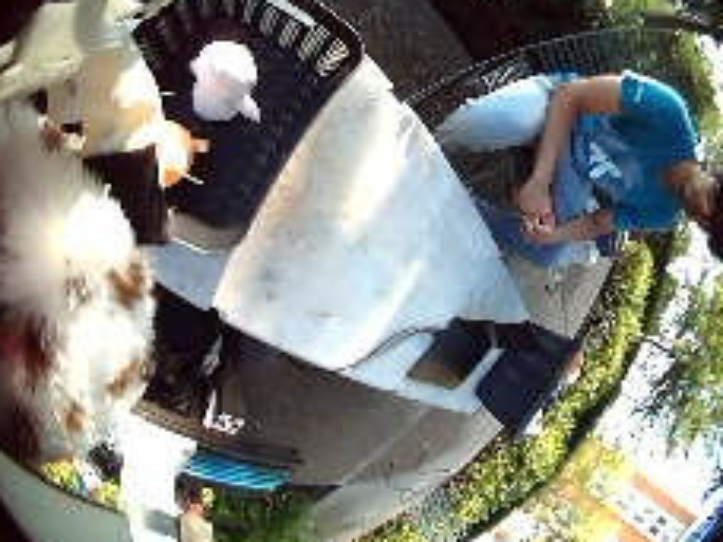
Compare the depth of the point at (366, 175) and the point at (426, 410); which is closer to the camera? In the comparison between the point at (366, 175) and the point at (426, 410), the closer to the camera is the point at (366, 175).
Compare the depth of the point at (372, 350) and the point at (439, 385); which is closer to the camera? In the comparison between the point at (372, 350) and the point at (439, 385), the closer to the camera is the point at (372, 350).
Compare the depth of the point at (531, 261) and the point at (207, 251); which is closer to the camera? In the comparison between the point at (531, 261) and the point at (207, 251), the closer to the camera is the point at (207, 251).
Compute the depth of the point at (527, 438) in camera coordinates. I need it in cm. In camera coordinates, the point at (527, 438) has a depth of 272.0 cm.
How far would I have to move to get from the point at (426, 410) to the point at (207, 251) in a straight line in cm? The actual distance between the point at (426, 410) and the point at (207, 251) is close to 204.5 cm.
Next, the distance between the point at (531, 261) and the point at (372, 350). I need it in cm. The point at (372, 350) lies at a distance from the point at (531, 261) of about 70.6 cm.
